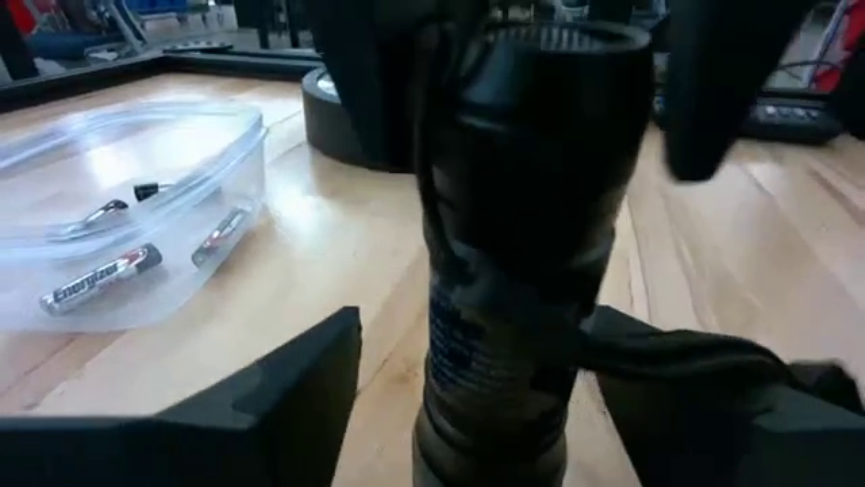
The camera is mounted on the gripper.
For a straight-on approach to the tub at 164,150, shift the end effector 20.5 cm left and 1.5 cm up.
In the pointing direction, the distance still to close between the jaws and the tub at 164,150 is 21.7 cm.
